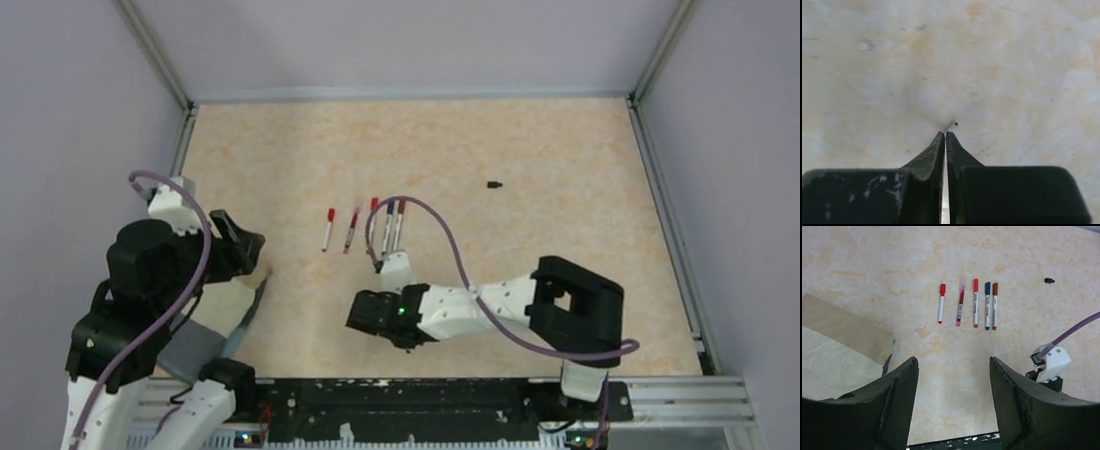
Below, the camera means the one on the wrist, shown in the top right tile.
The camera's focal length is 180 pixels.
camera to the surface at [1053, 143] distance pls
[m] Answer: 0.182
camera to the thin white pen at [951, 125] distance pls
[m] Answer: 0.159
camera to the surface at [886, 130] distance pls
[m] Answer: 0.151
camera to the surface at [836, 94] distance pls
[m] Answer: 0.137
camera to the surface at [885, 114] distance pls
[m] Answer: 0.147
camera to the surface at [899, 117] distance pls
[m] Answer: 0.150
